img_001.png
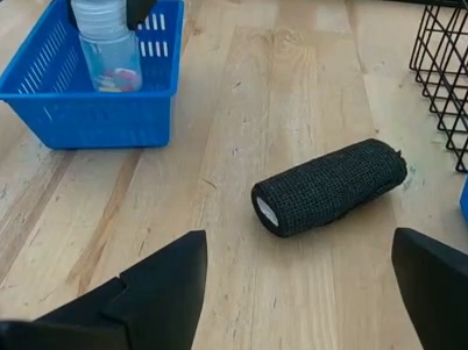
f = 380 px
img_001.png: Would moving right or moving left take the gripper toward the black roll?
right
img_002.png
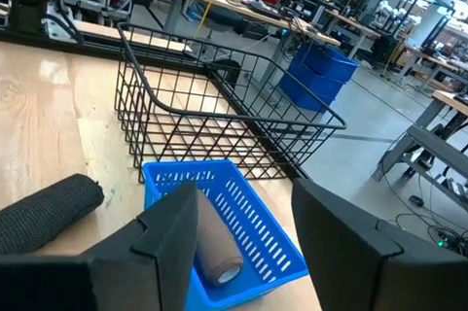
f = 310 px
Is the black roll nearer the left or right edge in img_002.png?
left
